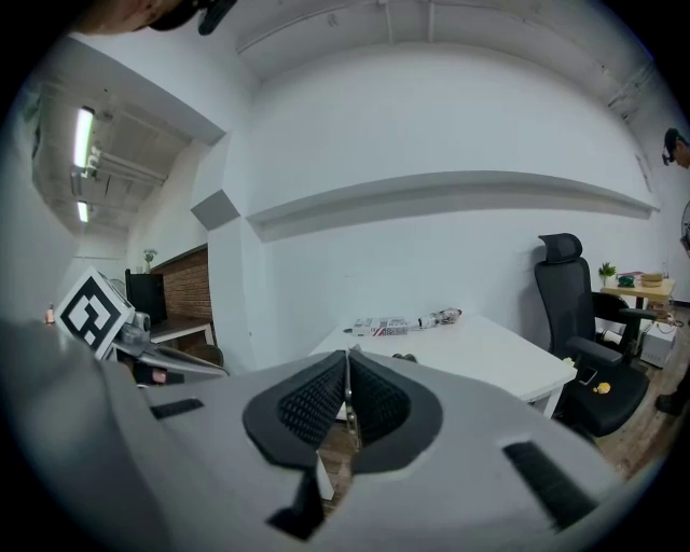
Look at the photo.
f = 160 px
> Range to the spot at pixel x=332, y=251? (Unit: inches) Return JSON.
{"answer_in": 37.4}
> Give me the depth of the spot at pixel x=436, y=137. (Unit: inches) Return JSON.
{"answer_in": 25.0}
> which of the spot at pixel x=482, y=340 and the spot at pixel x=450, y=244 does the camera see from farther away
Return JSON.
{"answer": "spot at pixel x=450, y=244"}
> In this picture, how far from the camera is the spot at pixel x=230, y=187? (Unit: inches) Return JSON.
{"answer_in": 32.3}
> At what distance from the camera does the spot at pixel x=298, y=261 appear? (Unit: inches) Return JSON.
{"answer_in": 39.7}
